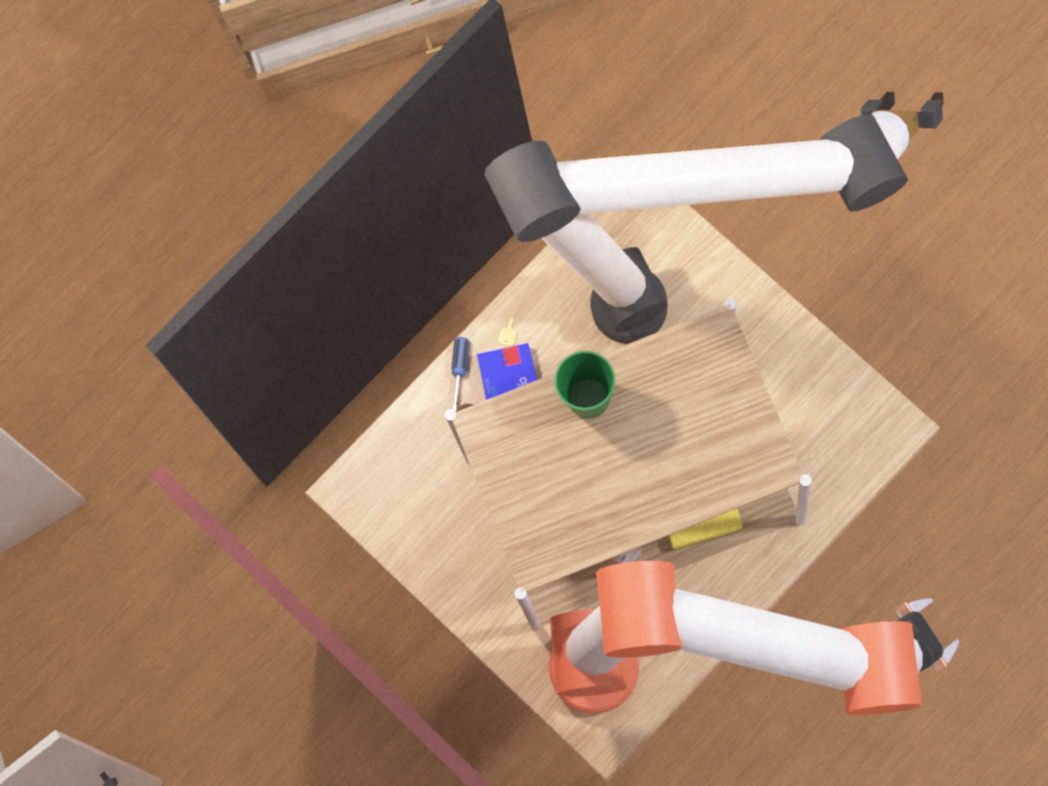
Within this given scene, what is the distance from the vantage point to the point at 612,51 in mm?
5053

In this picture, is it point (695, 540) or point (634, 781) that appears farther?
point (634, 781)

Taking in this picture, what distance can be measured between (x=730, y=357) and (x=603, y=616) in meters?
0.482

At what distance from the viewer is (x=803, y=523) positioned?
3957mm

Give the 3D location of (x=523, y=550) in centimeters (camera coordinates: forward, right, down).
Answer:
(368.9, -0.1, 21.2)

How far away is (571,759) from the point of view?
4.759 m

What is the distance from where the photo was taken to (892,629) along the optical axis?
3.487 meters

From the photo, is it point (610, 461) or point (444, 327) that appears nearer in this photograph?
point (610, 461)

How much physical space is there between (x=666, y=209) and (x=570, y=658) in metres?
0.750

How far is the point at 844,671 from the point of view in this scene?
3.473 meters

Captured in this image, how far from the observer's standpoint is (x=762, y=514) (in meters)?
3.965

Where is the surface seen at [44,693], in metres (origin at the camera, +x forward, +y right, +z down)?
(4.855, -0.851, 0.534)

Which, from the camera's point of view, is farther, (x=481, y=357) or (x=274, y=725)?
(x=274, y=725)

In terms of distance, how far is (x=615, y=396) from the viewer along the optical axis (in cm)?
372.8

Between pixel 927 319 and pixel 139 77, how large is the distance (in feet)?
5.011

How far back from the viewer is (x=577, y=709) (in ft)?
12.839

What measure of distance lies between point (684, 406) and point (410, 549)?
0.521 metres
